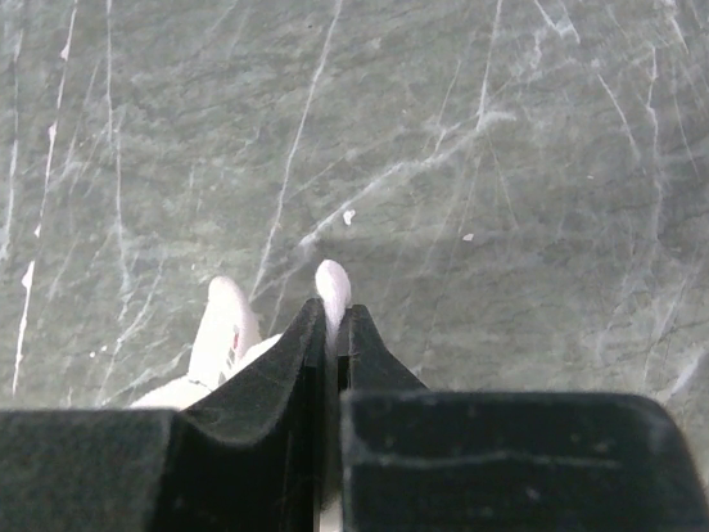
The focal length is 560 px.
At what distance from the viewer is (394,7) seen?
1.213 ft

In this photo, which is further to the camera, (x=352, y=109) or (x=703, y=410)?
(x=352, y=109)

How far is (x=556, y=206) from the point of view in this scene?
0.311m

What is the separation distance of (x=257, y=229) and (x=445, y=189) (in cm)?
12.6

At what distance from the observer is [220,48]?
0.412m

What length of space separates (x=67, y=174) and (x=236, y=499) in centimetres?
45.2

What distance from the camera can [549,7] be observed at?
33.5 cm

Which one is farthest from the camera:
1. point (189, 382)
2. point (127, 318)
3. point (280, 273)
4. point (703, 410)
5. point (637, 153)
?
point (127, 318)

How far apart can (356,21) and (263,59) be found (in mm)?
72

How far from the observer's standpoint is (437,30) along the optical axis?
1.168 ft

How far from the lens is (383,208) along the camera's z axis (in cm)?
34.5

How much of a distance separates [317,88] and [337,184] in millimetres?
73

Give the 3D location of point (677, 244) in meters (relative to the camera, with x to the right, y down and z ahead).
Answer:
(0.169, -0.011, 0.287)

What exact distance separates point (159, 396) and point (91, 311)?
0.095 meters

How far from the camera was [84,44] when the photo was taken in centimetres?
46.0

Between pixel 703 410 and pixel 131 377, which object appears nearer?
pixel 703 410

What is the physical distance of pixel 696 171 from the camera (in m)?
0.291

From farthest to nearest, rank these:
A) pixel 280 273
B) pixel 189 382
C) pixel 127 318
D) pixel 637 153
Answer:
pixel 127 318 → pixel 280 273 → pixel 189 382 → pixel 637 153

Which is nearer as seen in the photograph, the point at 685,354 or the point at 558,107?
the point at 685,354

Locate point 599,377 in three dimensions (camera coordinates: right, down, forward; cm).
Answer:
(12.7, 5.7, 28.8)

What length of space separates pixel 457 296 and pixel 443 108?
118 millimetres

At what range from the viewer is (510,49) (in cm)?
33.7

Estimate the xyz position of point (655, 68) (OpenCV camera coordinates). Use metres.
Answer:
(0.171, -0.112, 0.307)
